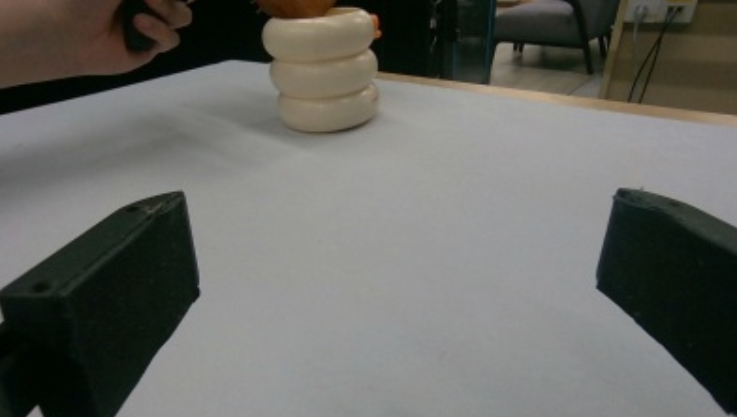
**Which has more distance from the camera: the spot at column 640, row 333 or the spot at column 392, row 19?**
spot at column 392, row 19

**Which has more distance from the camera: the spot at column 461, row 340 or the spot at column 348, row 203?**
spot at column 348, row 203

**Which has more distance from the camera: the spot at column 704, row 265 or the spot at column 504, row 59?**
spot at column 504, row 59

**What is the true 3D distance from the spot at column 640, row 333 to the spot at column 574, row 299 (cm)?**
2.8

**Tell me the distance from the viewpoint to the spot at column 574, row 299. [cm]**
18.4

**Give an estimate of the distance between the spot at column 348, row 203 and the spot at column 704, row 265. [cm]**
21.8

